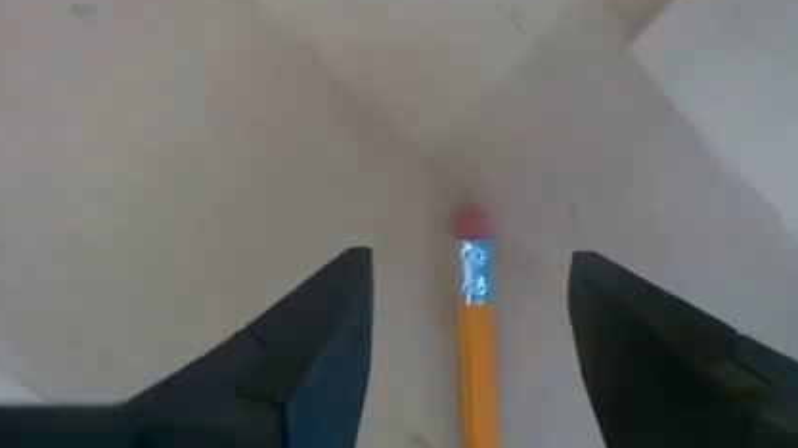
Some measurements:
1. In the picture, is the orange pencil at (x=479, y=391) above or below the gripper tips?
Below.
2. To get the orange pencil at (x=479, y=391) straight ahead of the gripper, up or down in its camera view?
Down.
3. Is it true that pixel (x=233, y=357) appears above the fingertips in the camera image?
No.
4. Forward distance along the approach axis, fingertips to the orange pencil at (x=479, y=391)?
About 1.4 centimetres.
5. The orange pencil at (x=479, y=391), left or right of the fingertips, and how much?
0.3 centimetres to the right.
